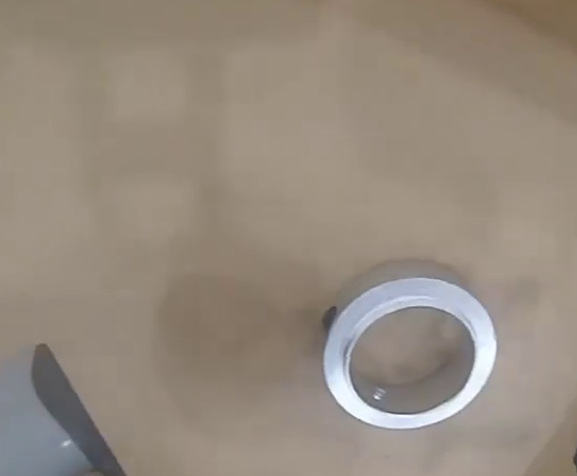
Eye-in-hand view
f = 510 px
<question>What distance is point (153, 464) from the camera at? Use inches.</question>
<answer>6.4</answer>
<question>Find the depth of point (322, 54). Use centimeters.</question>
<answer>12.8</answer>
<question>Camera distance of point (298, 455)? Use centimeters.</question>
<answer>16.1</answer>
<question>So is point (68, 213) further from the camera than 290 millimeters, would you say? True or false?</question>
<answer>false</answer>
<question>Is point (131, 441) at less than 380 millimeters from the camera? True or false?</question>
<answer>true</answer>
